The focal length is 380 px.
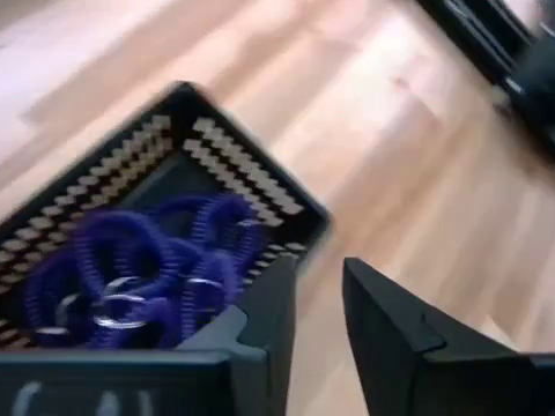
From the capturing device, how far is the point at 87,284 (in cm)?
18.4

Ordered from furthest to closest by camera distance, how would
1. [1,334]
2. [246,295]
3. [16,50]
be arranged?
[16,50] → [1,334] → [246,295]

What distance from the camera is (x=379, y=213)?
300 mm

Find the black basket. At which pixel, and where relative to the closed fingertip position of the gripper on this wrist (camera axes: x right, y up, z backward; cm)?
(208, 150), offset (-5.6, 5.5, -12.0)

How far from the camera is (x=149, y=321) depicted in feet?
0.624

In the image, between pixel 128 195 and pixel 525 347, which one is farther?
pixel 525 347

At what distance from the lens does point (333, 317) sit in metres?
0.264

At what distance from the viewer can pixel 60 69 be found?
243 mm

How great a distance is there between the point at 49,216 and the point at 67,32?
144mm

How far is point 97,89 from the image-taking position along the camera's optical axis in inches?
9.54

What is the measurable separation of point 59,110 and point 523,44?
1.475 ft

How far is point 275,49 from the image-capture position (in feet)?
0.986

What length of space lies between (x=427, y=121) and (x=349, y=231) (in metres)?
0.142

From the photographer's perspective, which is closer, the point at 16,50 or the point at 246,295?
the point at 246,295

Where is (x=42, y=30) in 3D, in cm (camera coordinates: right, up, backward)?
(-15.0, 11.3, -24.4)

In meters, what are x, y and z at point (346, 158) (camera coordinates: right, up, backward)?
(0.056, 0.040, -0.301)

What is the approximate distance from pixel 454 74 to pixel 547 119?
0.359 ft

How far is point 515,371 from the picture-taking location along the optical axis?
38mm
